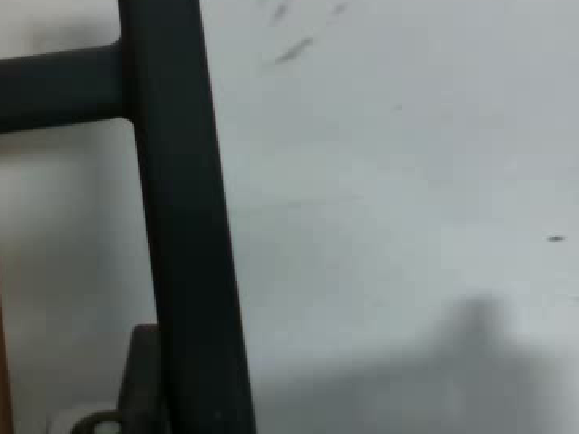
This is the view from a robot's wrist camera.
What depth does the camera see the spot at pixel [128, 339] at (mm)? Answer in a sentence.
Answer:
The estimated depth of the spot at pixel [128, 339] from the camera is 218 mm.
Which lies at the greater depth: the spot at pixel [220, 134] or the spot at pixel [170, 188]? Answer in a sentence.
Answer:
For the spot at pixel [220, 134] versus the spot at pixel [170, 188], the deeper object is the spot at pixel [220, 134].
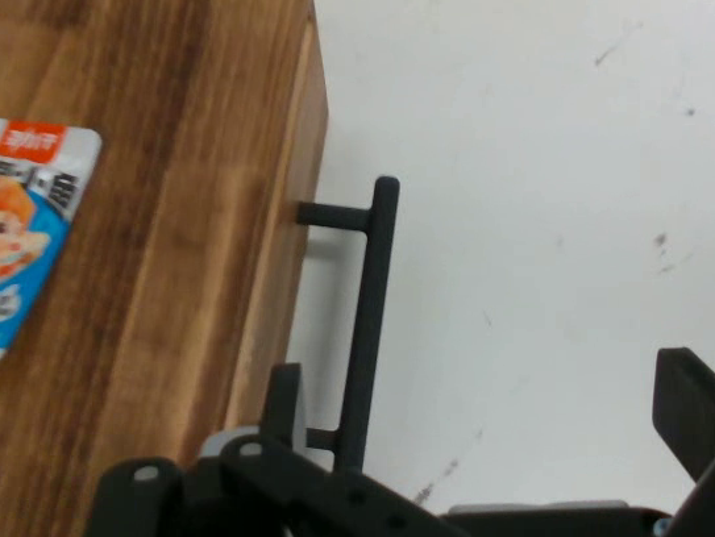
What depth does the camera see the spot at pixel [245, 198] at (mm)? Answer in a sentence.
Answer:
The estimated depth of the spot at pixel [245, 198] from the camera is 367 mm.
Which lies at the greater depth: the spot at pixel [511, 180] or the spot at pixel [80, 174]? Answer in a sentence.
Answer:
For the spot at pixel [511, 180] versus the spot at pixel [80, 174], the deeper object is the spot at pixel [511, 180].
